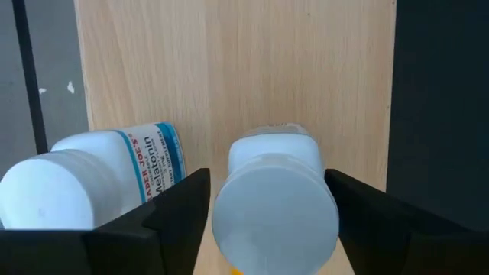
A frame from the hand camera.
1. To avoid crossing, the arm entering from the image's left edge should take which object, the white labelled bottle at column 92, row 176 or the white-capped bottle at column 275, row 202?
the white labelled bottle
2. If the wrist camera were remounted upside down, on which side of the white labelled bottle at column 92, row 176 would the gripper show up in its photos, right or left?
left
